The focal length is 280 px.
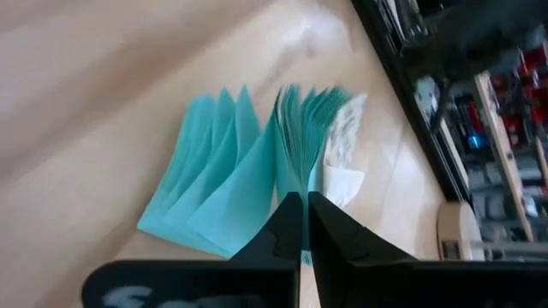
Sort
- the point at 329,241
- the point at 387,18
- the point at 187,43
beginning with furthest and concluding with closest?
the point at 387,18
the point at 187,43
the point at 329,241

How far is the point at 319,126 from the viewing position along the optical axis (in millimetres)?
129

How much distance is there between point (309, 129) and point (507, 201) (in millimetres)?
3396

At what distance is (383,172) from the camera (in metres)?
0.33

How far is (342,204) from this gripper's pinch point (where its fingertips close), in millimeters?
153

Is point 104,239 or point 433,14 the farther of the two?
point 433,14

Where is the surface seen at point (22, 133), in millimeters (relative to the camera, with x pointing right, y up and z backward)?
(-98, 9, -106)

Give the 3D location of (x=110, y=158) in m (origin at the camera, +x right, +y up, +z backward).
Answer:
(-0.076, -0.002, -0.126)

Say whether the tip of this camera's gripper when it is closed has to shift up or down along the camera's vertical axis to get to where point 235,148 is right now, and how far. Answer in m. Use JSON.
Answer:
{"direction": "up", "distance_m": 0.022}

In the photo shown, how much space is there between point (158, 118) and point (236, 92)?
59mm

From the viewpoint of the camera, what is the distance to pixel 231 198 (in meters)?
0.14

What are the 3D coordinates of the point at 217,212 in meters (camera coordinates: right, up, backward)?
(-0.029, -0.029, -0.139)

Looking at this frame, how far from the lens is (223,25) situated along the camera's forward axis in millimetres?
190

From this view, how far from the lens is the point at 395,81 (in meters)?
0.40

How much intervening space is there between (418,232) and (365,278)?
1.238 feet

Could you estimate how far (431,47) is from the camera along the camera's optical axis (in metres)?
0.36

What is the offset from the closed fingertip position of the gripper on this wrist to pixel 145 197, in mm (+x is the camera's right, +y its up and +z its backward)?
(-74, -2, -25)

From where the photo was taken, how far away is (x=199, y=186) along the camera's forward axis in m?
0.14

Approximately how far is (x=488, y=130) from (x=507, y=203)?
1179 mm

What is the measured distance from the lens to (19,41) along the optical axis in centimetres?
11.1

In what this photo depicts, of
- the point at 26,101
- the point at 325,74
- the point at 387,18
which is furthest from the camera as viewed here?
the point at 387,18

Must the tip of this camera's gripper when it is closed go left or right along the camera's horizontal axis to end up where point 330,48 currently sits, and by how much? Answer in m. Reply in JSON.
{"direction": "right", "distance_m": 0.049}

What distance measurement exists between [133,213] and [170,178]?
0.02 metres

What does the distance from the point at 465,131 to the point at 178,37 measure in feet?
14.13

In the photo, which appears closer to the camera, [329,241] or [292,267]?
[292,267]

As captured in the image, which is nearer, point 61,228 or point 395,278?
point 395,278

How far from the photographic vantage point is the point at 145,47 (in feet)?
0.48
